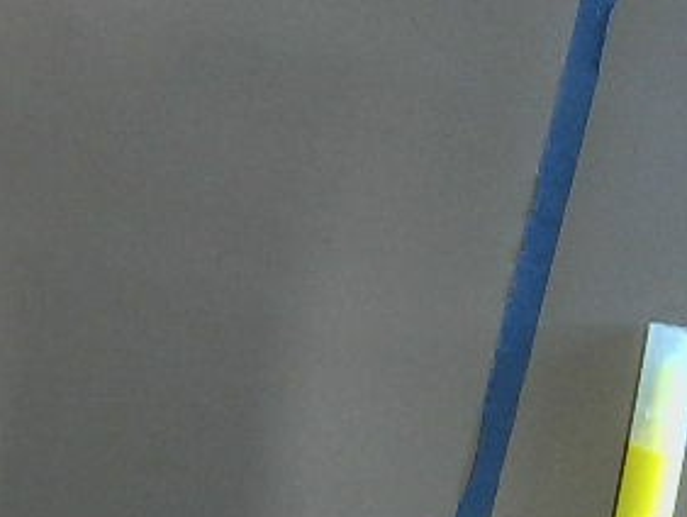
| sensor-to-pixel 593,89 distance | 34.2cm. |
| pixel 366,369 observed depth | 35.2cm. |
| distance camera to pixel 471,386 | 35.1cm. |
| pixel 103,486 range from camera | 35.7cm. |
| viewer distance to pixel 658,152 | 34.3cm. |
